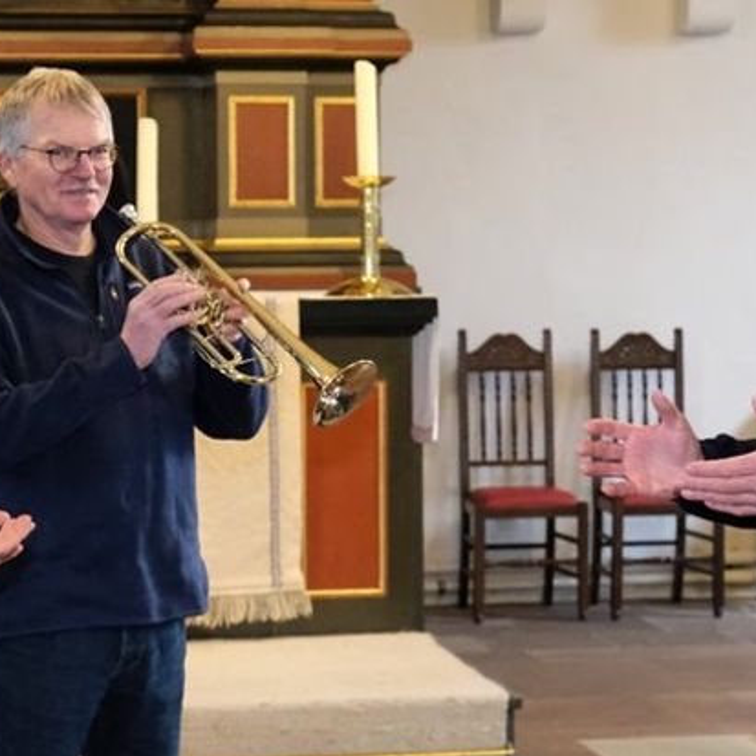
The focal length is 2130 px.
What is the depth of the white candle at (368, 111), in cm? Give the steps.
Endpoints: (365, 60), (367, 177)
Actual size ≈ 32.0 cm
Apparent size = √((367 - 365)² + (177 - 60)²) = 117 px
Depth = focal length · actual size / apparent size = 2130 · 32.0 / 117 = 582.6 cm
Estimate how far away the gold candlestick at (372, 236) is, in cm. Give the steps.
Endpoints: (370, 175), (370, 297)
Actual size ≈ 34.8 cm
Apparent size = 297 - 175 = 122 px
Depth = focal length · actual size / apparent size = 2130 · 34.8 / 122 = 607.6 cm
